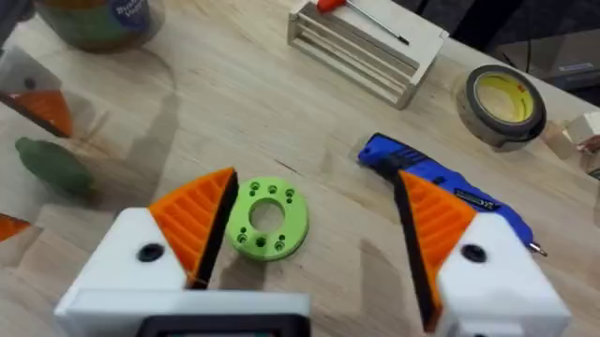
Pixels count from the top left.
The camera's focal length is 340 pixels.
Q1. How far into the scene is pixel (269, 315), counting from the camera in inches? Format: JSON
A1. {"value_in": 4.0}

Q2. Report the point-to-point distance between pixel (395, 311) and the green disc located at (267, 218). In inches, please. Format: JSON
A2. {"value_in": 6.4}

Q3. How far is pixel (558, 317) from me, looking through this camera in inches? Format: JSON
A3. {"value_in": 4.2}

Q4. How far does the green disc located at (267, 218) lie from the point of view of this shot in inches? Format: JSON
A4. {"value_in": 14.6}

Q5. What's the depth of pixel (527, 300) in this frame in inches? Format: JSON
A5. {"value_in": 4.3}

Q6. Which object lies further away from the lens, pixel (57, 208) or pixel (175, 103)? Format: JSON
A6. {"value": "pixel (175, 103)"}

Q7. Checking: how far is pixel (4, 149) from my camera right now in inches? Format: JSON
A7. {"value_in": 14.5}

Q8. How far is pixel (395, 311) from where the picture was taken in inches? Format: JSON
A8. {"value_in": 13.8}

